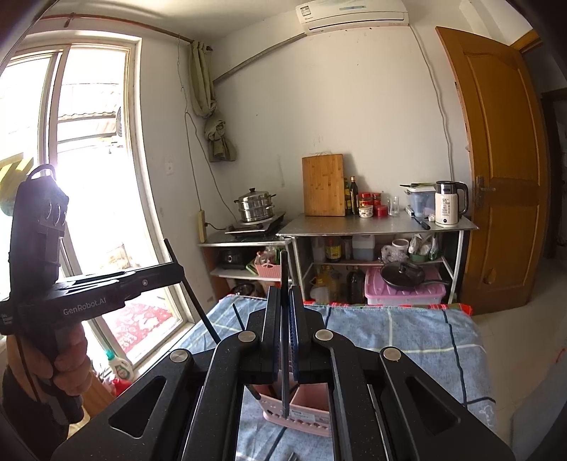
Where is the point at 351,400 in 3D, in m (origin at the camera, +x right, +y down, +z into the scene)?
(0.020, 0.046, 0.047)

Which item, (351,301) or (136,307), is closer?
(351,301)

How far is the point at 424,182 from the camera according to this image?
125.1cm

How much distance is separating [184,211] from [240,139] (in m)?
0.753

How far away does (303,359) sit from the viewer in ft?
0.229

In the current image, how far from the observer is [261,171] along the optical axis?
1701mm

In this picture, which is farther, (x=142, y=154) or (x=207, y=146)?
(x=207, y=146)

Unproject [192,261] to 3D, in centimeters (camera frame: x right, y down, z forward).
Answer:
(-65.3, 16.6, 149.0)

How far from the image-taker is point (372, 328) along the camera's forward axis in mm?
471

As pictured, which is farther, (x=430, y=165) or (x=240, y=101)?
(x=240, y=101)

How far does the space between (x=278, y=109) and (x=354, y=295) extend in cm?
155.3

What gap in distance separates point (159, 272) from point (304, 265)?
1.316 m

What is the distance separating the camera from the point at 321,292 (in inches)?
60.24

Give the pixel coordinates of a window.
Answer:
[88, 177]

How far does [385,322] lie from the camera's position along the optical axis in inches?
18.73

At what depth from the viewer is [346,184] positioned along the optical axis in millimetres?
1456

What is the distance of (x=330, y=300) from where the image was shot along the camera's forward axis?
5.100ft

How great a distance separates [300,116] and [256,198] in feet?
2.324
